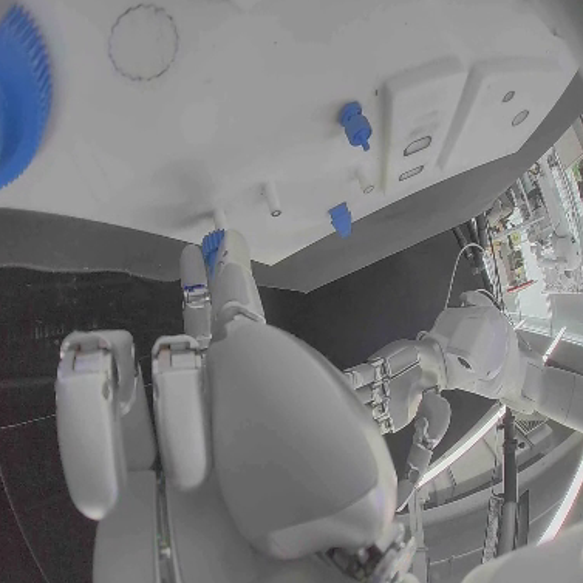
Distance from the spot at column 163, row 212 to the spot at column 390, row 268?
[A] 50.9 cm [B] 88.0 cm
[B]
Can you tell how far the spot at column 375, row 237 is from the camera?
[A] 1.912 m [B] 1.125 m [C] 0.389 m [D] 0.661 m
[C]
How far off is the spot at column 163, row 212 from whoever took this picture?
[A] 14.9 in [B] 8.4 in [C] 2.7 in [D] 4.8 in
[D]
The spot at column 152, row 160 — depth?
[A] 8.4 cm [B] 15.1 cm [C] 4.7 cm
[A]
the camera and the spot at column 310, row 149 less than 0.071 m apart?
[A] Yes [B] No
[B]
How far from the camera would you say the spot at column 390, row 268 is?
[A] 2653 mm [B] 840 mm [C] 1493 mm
[B]
